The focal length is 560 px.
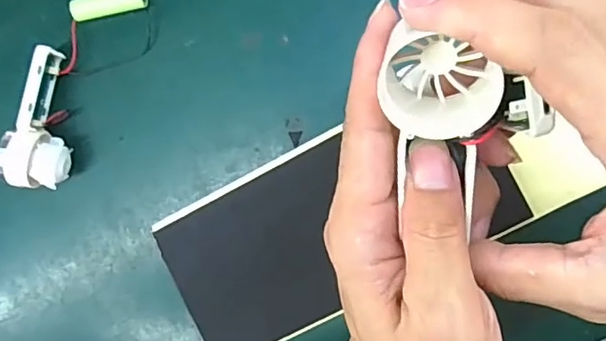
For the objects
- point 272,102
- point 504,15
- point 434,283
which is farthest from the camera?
point 272,102

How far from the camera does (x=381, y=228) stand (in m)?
0.208

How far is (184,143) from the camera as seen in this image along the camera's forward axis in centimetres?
37.8

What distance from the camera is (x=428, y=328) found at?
0.192m

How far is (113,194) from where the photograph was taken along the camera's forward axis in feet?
1.279

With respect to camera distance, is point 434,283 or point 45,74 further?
point 45,74

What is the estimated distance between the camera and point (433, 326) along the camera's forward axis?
19.1 cm

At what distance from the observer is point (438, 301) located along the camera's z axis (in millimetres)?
190

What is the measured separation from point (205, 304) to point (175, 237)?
0.163ft

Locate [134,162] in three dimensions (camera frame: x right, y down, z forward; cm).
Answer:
(-11.6, -0.5, 38.5)

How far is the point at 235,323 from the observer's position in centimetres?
36.8

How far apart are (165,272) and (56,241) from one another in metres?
0.085

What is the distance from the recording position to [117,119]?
38.4cm

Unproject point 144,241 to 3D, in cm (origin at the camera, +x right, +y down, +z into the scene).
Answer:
(-11.0, 4.9, 38.9)

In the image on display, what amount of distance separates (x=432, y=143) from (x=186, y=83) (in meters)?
0.217

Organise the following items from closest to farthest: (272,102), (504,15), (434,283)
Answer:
(504,15)
(434,283)
(272,102)

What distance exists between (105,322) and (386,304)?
263 mm

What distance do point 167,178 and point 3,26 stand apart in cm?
16.2

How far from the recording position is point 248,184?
1.189 feet

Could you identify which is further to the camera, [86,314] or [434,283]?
[86,314]

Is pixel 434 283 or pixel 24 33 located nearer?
pixel 434 283

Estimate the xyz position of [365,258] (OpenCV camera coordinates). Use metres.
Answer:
(0.023, 0.033, 0.206)

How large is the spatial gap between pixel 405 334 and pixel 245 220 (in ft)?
0.602
